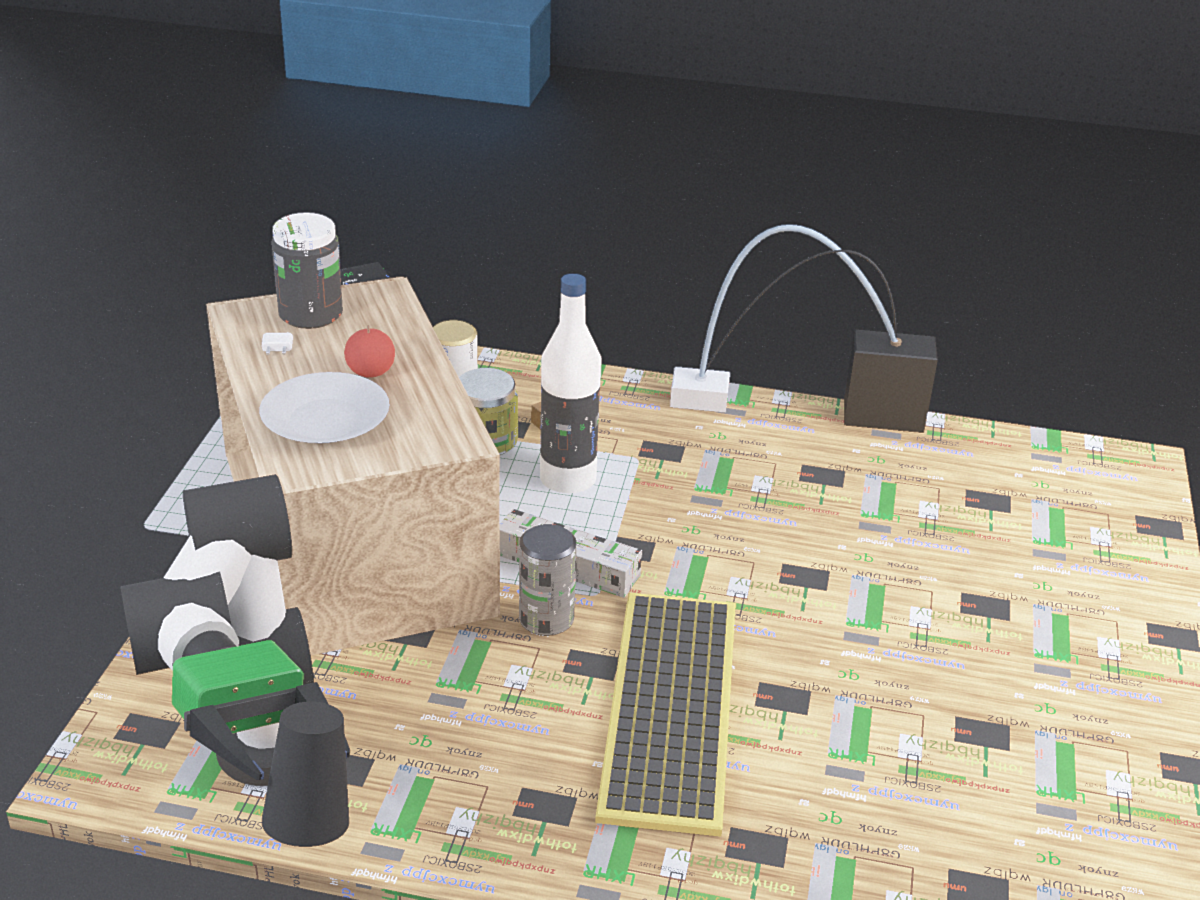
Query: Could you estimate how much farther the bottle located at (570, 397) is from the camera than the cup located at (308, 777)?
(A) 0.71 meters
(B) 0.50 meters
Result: A
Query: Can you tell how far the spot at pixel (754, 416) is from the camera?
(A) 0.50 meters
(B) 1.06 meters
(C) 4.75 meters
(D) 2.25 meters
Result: D
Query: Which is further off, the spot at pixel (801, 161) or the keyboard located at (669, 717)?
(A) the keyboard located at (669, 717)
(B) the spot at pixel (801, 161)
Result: B
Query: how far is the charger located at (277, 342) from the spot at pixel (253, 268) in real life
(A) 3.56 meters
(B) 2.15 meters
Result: B
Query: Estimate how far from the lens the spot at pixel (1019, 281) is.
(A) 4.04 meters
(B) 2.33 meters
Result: A
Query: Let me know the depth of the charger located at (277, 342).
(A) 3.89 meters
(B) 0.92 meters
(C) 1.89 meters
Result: C
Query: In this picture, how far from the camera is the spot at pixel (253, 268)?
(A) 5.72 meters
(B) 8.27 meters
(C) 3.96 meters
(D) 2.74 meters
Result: C
